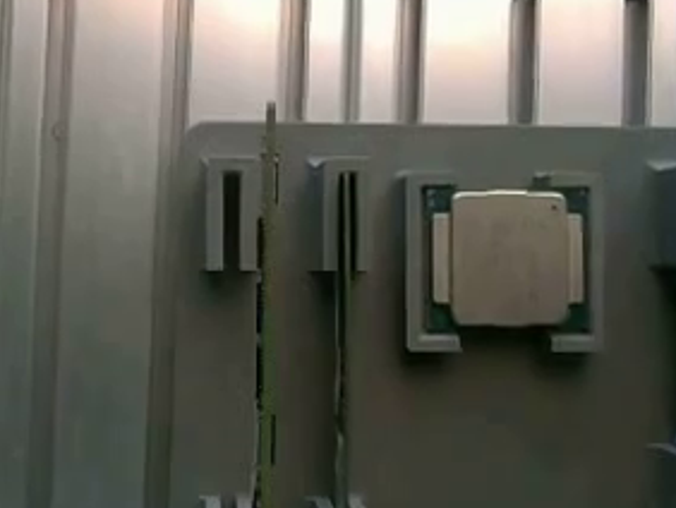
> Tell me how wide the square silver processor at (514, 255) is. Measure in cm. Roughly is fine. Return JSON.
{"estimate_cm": 4}
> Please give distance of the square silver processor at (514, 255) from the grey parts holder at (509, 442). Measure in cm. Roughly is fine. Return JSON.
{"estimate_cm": 6}
